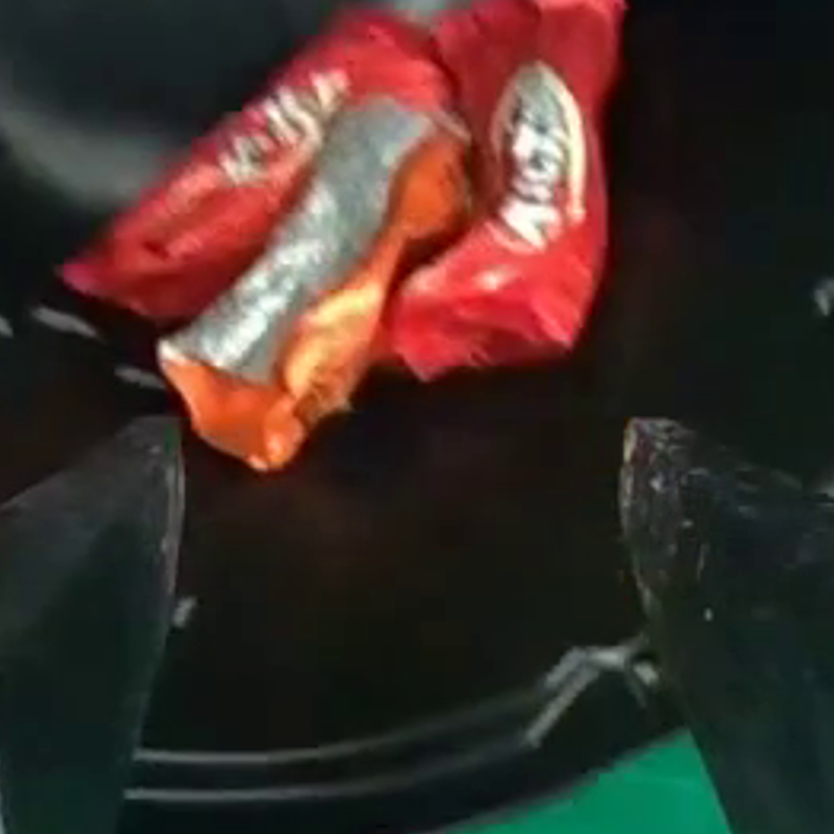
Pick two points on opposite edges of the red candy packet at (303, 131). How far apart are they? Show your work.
Physical size ≈ 6.4 cm
Endpoints: (115, 304), (415, 30)
Size in the image = sqrt((415 - 115)^2 + (304 - 30)^2) = 406 px
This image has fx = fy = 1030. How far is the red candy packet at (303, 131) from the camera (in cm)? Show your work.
Distance from the camera = focal length * physical size / size in the image = 1030 * 6.4 / 406 = 16.2 cm
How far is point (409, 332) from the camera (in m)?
0.15
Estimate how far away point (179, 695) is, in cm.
10.9
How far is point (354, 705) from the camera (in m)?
0.11
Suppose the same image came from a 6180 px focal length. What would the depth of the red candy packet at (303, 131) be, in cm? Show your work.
Distance from the camera = focal length * physical size / size in the image = 6180 * 6.4 / 406 = 97.4 cm
